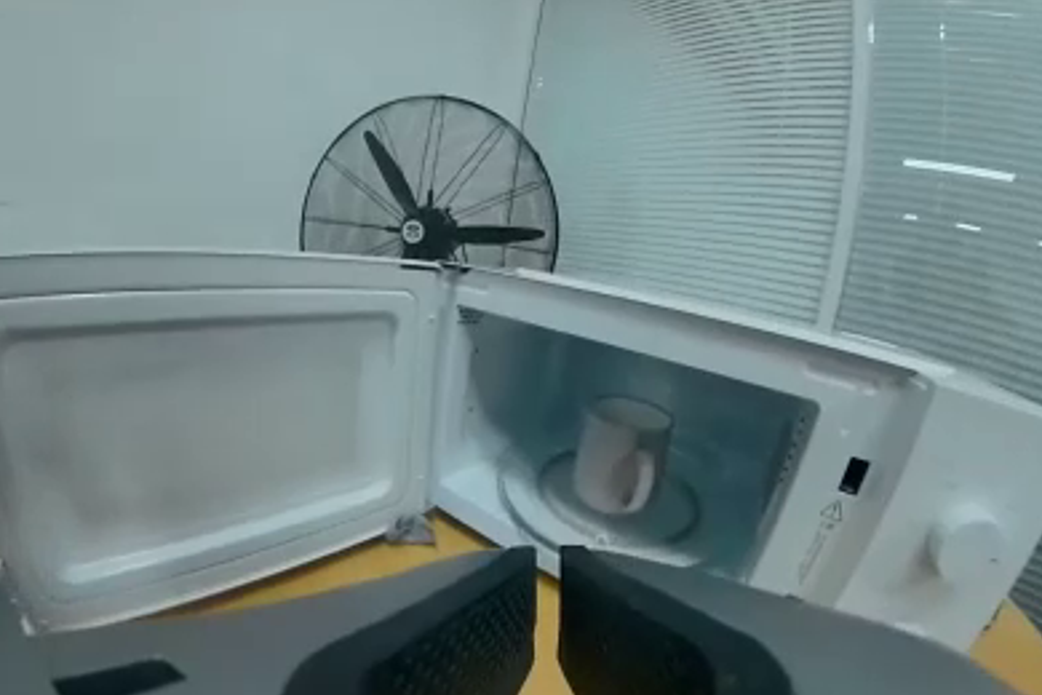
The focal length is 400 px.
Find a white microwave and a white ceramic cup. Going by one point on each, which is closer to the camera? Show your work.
White microwave: pixel (265, 402), depth ≈ 24.5 cm
White ceramic cup: pixel (623, 445), depth ≈ 33.3 cm
Depths: 24.5 < 33.3
Closer to the camera: white microwave
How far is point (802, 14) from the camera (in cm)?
66.0
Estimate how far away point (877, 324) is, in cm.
63.8
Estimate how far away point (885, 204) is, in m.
0.608
